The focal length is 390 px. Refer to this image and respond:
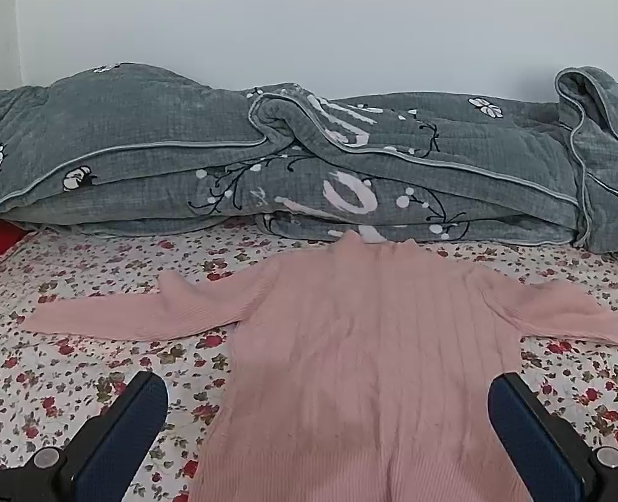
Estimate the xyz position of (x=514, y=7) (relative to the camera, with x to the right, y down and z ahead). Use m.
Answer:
(0.498, -0.616, 0.712)

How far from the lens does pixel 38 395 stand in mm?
364

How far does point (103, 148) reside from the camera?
0.601 metres

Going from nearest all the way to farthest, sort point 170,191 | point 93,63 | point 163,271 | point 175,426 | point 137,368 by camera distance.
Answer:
point 175,426, point 137,368, point 163,271, point 170,191, point 93,63

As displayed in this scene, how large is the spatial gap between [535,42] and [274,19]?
658 mm

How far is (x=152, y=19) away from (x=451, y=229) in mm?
879

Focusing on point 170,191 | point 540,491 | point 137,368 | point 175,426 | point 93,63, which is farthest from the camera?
point 93,63

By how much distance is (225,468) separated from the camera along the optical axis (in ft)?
0.984

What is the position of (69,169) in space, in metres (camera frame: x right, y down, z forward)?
(-0.441, -0.152, 0.596)

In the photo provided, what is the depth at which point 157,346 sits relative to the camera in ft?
1.492

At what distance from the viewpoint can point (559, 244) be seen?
636 millimetres

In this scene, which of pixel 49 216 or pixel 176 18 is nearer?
pixel 49 216

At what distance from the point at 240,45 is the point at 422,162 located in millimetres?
542

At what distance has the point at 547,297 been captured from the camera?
456 millimetres

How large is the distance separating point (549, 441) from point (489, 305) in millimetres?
475

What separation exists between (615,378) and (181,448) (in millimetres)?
508

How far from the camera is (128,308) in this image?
51.8 cm

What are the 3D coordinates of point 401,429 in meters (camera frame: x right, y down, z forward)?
(0.086, 0.168, 0.328)

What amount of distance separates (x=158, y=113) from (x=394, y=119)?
1.526 feet

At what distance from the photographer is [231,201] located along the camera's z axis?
66.3 cm

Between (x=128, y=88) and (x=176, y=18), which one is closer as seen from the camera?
(x=128, y=88)

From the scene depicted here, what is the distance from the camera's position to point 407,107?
31.86 inches

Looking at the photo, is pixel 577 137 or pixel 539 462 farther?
pixel 577 137
